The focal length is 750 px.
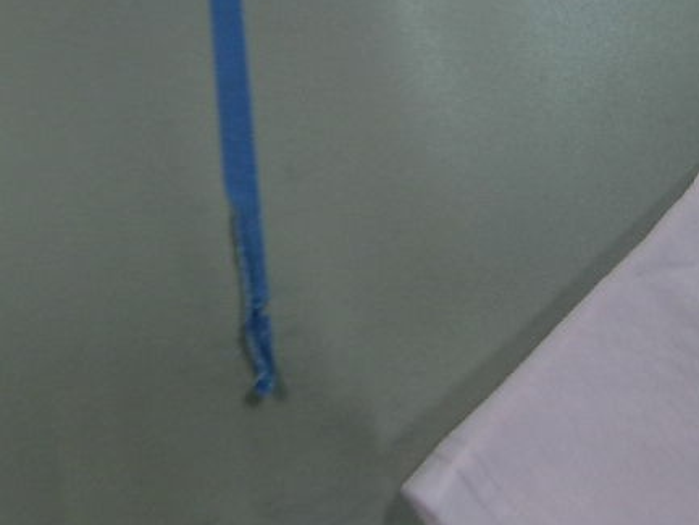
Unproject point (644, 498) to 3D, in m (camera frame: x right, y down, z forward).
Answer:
(0.073, 0.058, 0.189)

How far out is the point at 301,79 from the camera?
20.2 cm

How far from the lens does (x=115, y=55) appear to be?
19.8 centimetres

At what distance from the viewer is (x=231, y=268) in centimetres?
19.0

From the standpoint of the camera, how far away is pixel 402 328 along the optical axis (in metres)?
0.192

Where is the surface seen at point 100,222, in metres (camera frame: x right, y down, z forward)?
(-0.063, -0.010, 0.190)

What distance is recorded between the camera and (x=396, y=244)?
196 millimetres

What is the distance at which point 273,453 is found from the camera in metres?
0.183

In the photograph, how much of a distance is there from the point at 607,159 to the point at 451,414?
0.083 meters

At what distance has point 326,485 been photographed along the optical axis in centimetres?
18.3

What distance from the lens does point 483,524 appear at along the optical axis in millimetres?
184

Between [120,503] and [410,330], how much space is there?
8.0cm

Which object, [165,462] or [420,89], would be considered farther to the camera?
[420,89]

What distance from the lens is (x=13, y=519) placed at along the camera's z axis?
0.572 ft

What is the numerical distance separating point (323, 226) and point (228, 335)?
0.037 meters

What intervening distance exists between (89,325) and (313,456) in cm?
6.3

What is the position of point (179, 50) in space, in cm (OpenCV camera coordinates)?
(-4.6, -5.7, 20.0)

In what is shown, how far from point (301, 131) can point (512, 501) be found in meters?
0.108

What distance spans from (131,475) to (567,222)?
0.128 m
